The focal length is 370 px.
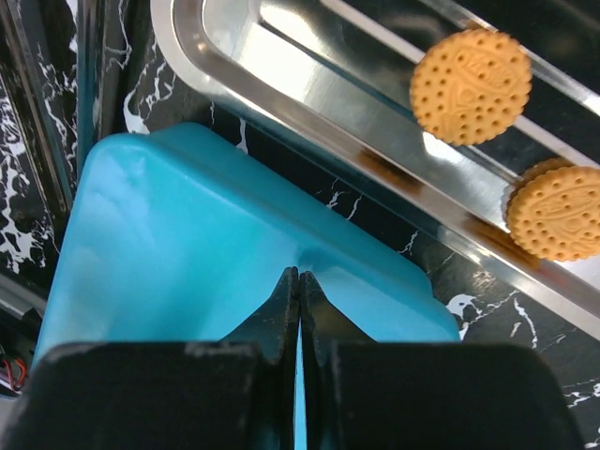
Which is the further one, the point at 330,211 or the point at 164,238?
the point at 330,211

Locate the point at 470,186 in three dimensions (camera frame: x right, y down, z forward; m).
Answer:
(0.084, -0.022, 0.184)

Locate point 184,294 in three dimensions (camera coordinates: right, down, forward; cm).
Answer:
(-5.6, 3.1, 17.2)

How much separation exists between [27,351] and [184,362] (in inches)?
15.50

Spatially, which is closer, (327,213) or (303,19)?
(303,19)

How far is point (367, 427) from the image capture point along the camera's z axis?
3.0 cm

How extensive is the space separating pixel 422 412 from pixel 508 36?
17.3cm

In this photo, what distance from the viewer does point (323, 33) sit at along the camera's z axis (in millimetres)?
169

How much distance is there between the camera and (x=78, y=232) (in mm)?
170

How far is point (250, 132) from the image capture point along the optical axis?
20.0cm

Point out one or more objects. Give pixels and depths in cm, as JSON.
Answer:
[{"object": "teal plastic box", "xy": [187, 244], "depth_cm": 16.0}, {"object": "steel tray", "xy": [281, 89], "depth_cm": 18.4}]

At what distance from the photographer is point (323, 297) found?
109mm

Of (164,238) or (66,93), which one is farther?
(66,93)

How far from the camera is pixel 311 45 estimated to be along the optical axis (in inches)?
6.79

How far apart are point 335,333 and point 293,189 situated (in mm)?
123

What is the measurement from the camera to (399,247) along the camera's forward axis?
20.8cm

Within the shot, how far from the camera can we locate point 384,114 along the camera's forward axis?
178 millimetres

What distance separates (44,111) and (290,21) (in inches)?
6.36
